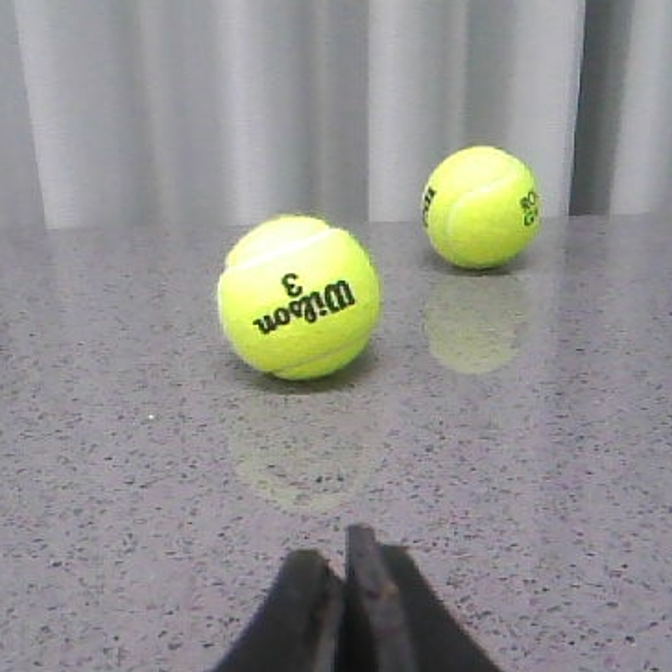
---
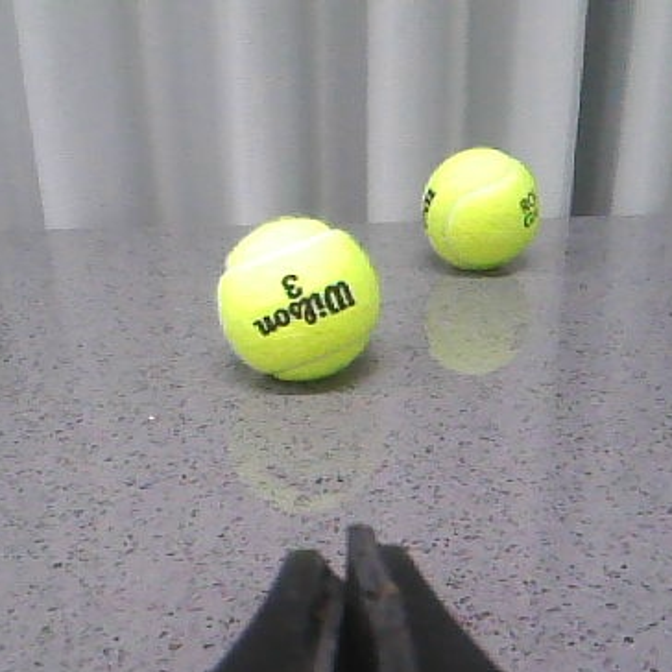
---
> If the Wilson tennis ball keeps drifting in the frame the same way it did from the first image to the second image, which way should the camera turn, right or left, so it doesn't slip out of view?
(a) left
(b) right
a
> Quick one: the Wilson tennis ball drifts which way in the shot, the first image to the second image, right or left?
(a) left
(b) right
a
